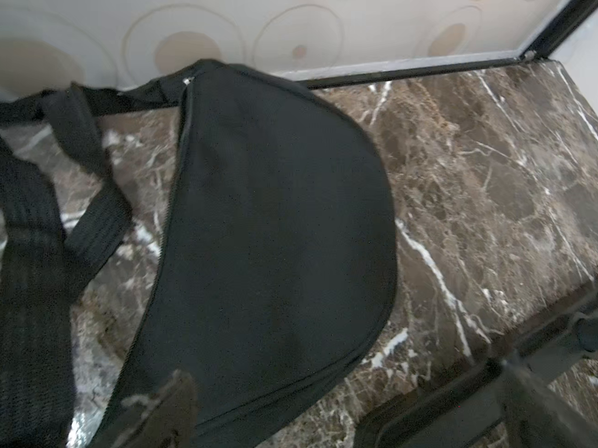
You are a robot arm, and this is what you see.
The estimated depth of the black bag located at (273, 223) from the camera is 0.221 m.
The estimated depth of the surface at (127, 239) from the camera is 0.220 m.
The estimated depth of the surface at (137, 235) from the camera is 0.222 m.
The estimated depth of the surface at (537, 251) from the camera is 0.283 m.
The estimated depth of the surface at (116, 426) from the camera is 0.080 m.
The estimated depth of the surface at (51, 389) from the camera is 0.148 m.
Between the surface at (137, 235) and the black bag located at (273, 223), the distance is 0.087 m.
From the viewpoint of this photo, the surface at (224, 52) is 0.304 m away.
